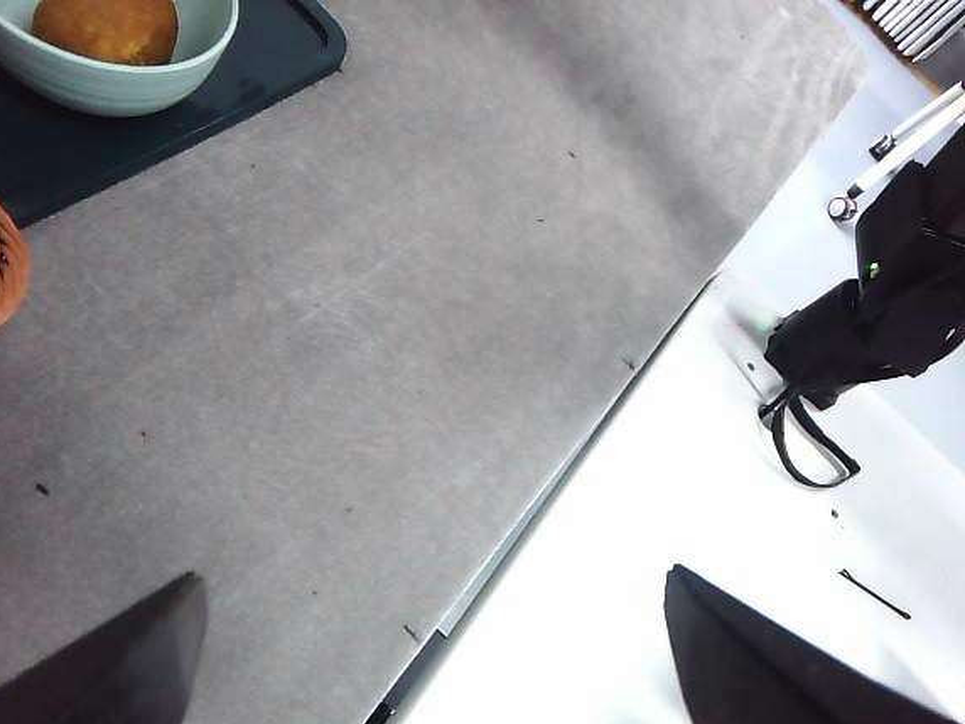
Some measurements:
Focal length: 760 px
Prompt: What left/right and up/down correction puts the brownish-orange fruit dead ahead of the jaws?
a: 13.9 centimeters right, 10.7 centimeters up
b: 13.9 centimeters left, 10.7 centimeters down
c: 13.9 centimeters right, 10.7 centimeters down
d: 13.9 centimeters left, 10.7 centimeters up
Response: d

Prompt: Camera view: the teal-green bowl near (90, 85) left or right of the gripper?
a: right
b: left
Response: b

